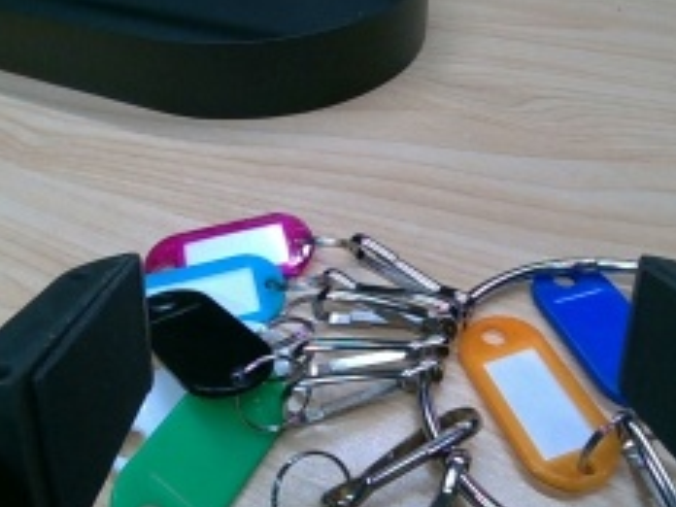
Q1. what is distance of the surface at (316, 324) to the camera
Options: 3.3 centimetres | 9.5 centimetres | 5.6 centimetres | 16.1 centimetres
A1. 16.1 centimetres

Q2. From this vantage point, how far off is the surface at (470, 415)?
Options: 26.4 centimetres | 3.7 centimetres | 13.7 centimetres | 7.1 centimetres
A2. 13.7 centimetres

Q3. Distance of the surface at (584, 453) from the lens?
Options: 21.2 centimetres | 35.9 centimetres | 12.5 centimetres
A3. 12.5 centimetres

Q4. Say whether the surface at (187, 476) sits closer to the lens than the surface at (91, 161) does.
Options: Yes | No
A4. Yes

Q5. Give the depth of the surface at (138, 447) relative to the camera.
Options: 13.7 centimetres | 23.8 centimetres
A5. 13.7 centimetres

